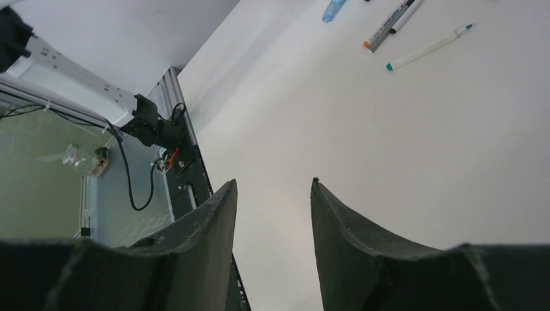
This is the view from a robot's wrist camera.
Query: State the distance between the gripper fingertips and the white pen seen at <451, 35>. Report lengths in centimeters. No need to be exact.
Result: 37 centimeters.
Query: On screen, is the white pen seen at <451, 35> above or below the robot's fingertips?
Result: Above.
